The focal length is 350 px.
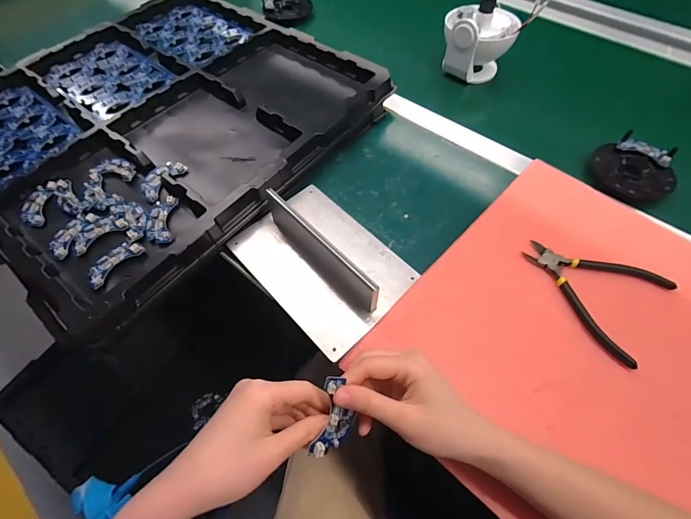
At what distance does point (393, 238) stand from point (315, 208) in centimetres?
10.8

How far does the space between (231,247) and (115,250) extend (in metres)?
0.127

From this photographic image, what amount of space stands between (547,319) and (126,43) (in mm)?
777

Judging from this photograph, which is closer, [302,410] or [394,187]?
[302,410]

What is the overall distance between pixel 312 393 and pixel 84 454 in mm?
702

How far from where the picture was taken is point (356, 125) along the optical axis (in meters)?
0.525

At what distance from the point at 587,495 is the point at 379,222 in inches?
12.79

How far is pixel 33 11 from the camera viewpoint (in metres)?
0.759

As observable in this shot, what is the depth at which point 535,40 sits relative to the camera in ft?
3.498

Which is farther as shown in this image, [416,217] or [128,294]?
[416,217]

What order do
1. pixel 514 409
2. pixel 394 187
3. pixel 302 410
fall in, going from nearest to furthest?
1. pixel 302 410
2. pixel 514 409
3. pixel 394 187

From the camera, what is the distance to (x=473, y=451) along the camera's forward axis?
262 millimetres

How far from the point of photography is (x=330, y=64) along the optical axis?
1.907 feet

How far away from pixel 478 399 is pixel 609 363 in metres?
0.137

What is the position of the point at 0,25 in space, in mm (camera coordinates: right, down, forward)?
(-703, -478, 723)

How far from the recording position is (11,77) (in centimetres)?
55.7

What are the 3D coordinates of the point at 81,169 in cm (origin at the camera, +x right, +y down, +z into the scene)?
(-35.1, -11.9, 47.1)

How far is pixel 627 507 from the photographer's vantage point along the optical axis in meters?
0.248

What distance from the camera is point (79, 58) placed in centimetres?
59.8

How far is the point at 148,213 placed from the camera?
43.3 centimetres

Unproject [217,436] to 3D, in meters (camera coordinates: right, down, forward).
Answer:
(-0.088, 0.123, 0.246)

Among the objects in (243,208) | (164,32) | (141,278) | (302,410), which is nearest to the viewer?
(302,410)
